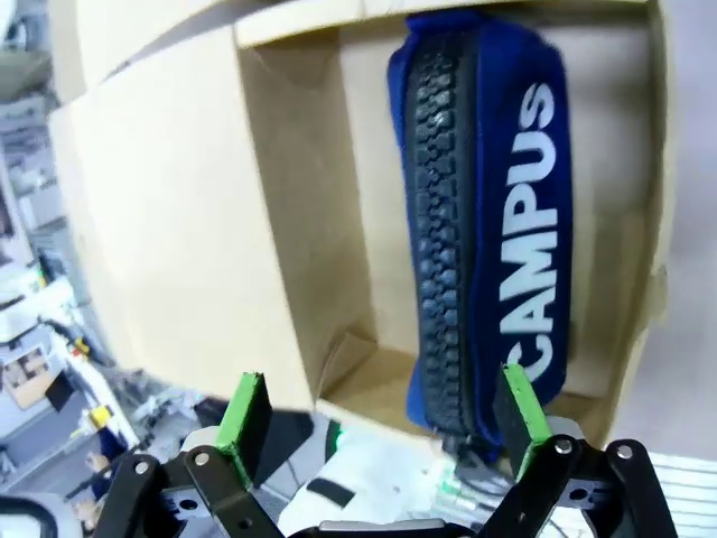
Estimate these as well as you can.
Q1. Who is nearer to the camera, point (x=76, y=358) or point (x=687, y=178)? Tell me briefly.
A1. It looks like point (x=687, y=178) is nearer.

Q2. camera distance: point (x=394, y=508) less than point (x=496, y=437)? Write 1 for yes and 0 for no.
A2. 0

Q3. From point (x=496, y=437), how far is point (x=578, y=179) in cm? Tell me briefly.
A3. It's about 13.9 cm.

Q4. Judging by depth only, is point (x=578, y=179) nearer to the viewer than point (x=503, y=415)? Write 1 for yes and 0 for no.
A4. 0

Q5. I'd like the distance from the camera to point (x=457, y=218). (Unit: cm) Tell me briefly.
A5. About 14.4 cm from the camera.

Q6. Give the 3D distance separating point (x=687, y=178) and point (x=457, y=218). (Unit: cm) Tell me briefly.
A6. Approximately 13.7 cm.

